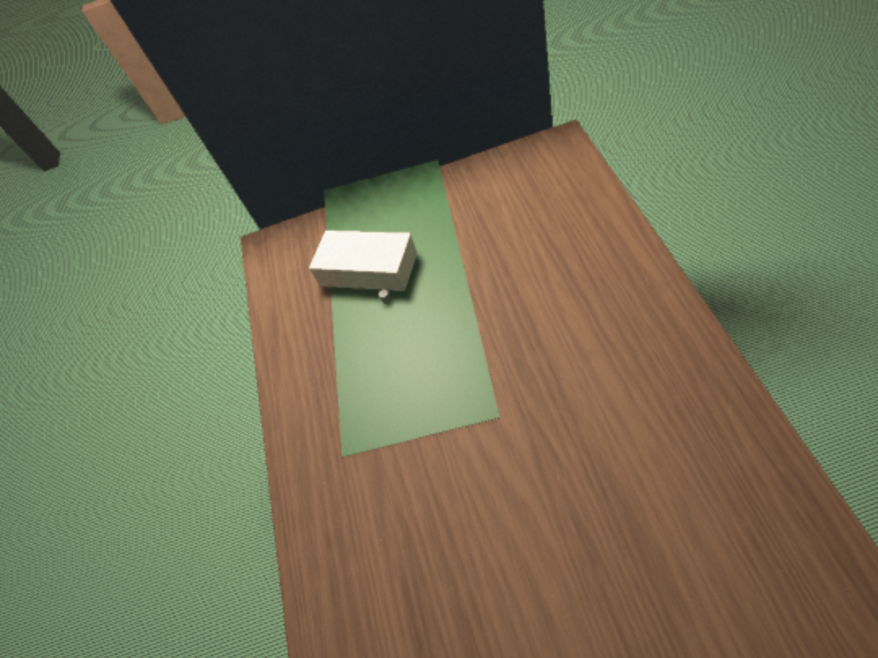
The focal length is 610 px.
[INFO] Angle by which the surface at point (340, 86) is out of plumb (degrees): 0°
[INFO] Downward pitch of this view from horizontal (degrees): 52°
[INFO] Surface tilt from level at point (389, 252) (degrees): 0°
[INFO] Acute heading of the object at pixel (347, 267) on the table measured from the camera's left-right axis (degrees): 14°
